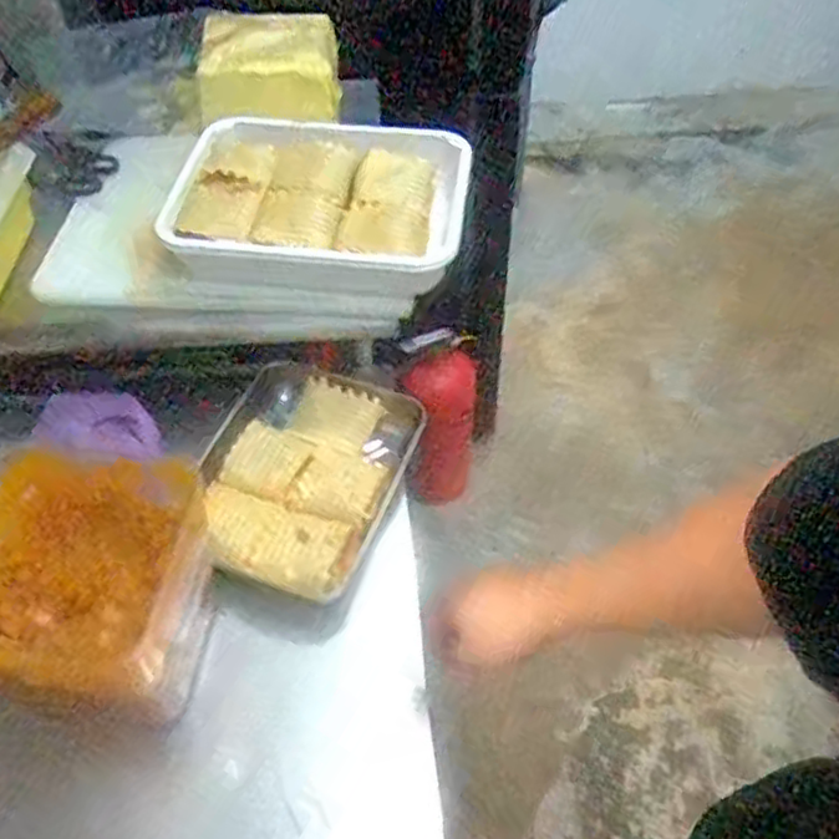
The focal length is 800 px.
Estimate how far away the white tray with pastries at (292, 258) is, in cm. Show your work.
Edge pixels: (163, 202), (463, 227)
True span ≈ 31.8 cm
Apparent span = √((463 − 163)² + (227 − 202)²) = 301 px
Depth = focal length × true span ÷ apparent span = 800 × 31.8 ÷ 301 = 84.5 cm
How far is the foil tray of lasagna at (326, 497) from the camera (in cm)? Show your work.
Edge pixels: (343, 375), (249, 580)
True span ≈ 23.0 cm
Apparent span = √((343 − 249)² + (580 − 375)²) = 226 px
Depth = focal length × true span ÷ apparent span = 800 × 23.0 ÷ 226 = 81.4 cm
